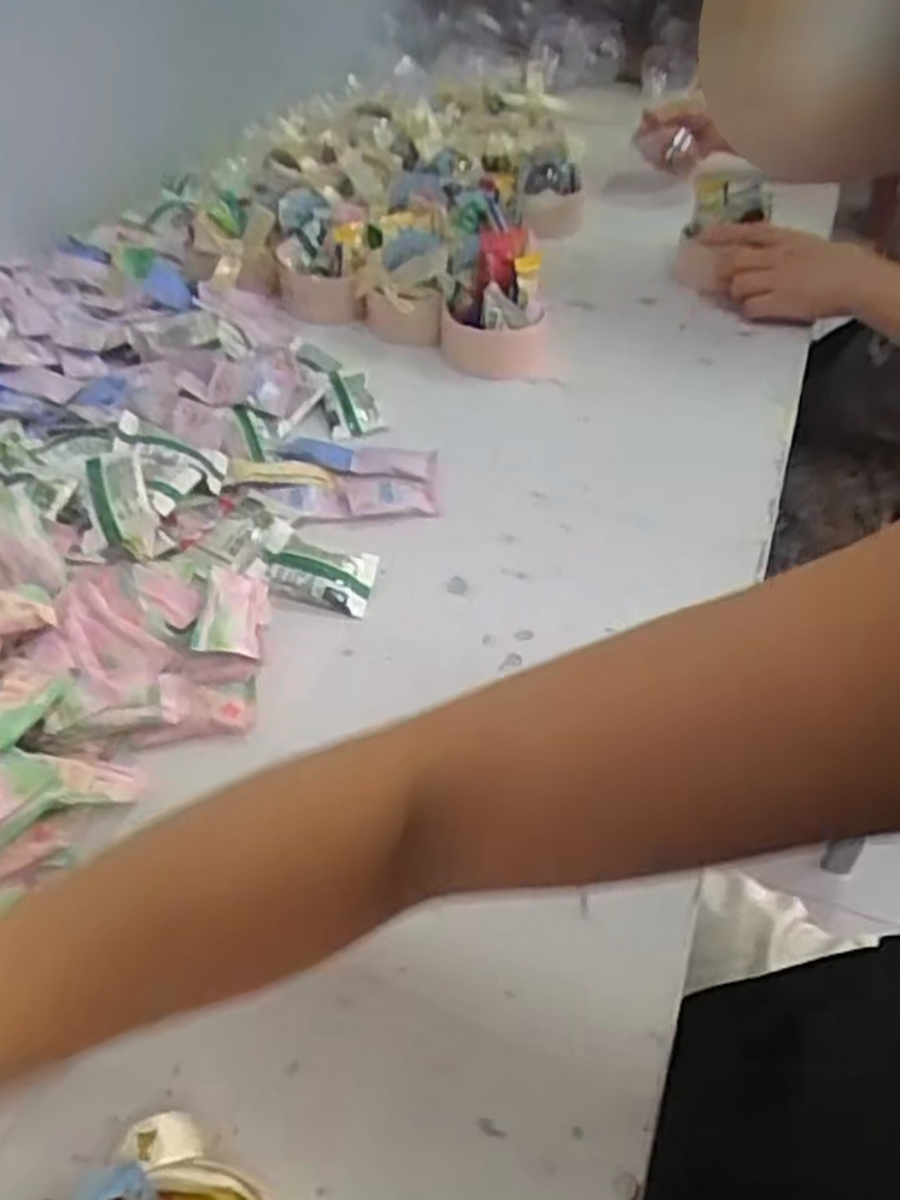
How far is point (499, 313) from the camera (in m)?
0.709
